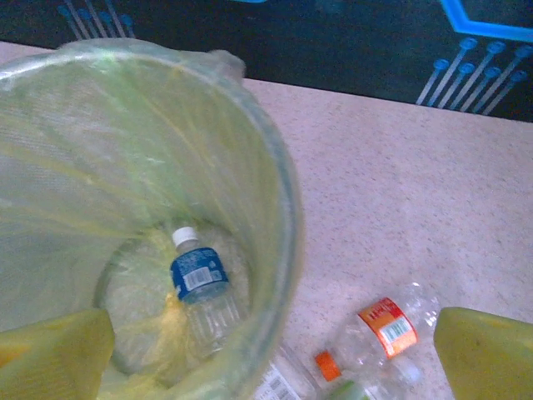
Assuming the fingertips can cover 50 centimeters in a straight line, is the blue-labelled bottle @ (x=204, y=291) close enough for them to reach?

Yes

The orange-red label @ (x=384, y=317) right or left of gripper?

Right

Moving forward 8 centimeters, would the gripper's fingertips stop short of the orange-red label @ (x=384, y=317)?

Yes

